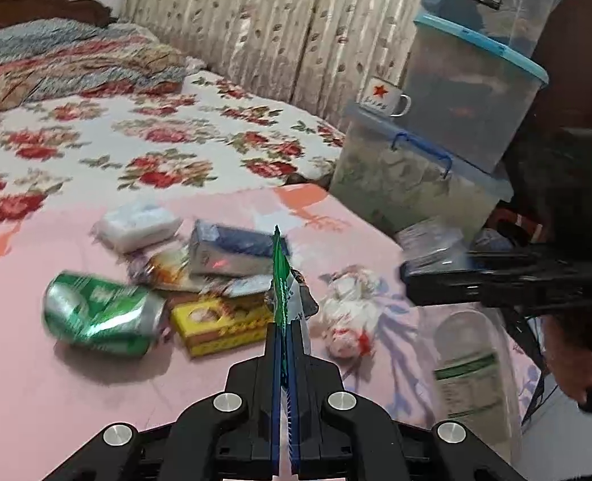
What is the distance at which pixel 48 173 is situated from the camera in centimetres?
62.9

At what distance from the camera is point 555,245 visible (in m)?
0.212

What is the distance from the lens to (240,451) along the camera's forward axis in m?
0.067

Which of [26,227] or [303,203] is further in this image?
[303,203]

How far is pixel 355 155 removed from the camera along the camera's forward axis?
0.869m

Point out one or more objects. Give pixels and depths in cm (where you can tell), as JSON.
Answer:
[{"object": "white pack", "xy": [137, 222], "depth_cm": 40.8}, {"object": "yellow box", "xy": [220, 323], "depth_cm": 32.2}, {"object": "floral cover", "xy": [120, 141], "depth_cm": 86.6}, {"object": "bottle", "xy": [472, 380]}, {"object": "blue pack", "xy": [234, 249], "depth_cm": 38.7}, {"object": "star mug", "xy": [385, 95], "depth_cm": 77.9}]

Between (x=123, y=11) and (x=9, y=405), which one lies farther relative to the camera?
(x=123, y=11)

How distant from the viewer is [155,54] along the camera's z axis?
138.3cm

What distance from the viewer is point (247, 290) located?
0.353 meters

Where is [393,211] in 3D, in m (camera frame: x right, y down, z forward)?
(0.247, -0.074, 0.864)

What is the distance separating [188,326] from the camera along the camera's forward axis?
0.305 m

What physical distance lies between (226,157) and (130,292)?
72.4cm

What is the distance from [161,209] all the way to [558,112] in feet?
5.659

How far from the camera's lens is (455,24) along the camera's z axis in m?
0.649

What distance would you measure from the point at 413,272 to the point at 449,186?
2.120 ft

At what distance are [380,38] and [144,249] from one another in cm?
133.2

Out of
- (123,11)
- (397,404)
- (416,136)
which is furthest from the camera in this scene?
(123,11)

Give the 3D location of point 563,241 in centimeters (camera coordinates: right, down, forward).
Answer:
(19.4, -0.1, 19.9)
